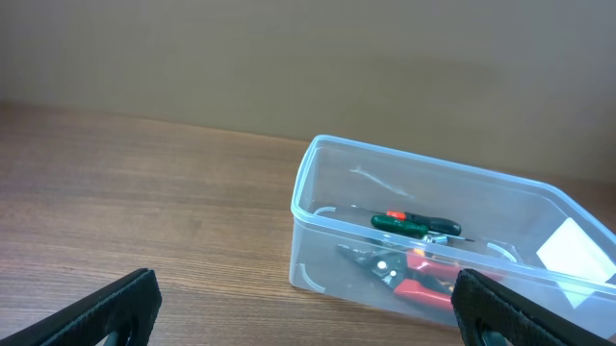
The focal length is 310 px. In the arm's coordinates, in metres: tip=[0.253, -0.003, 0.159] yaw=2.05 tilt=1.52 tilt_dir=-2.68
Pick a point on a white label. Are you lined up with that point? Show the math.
White label: pixel (569, 244)
Going straight down, the gripper lands: below the image
Gap right in the image ≈ 0.321 m
Gap up in the image ≈ 0.199 m
Image right, in the arm's axes = (cos(yaw), sin(yaw)) = (cos(2.05), sin(2.05)) = (-0.461, 0.887)
Image up, in the arm's axes = (-sin(yaw), cos(yaw)) = (-0.887, -0.461)
Move = gap right × image right + gap up × image up = 0.321 × (-0.461, 0.887) + 0.199 × (-0.887, -0.461) = (-0.324, 0.193) m
Target = tip + move = (0.253, -0.003) + (-0.324, 0.193) = (-0.071, 0.190) m
Distance to move = √((-0.324)² + 0.193²) = 0.377 m
Lined up (within 0.02 m)? 0.377 ≥ 0.02, so no
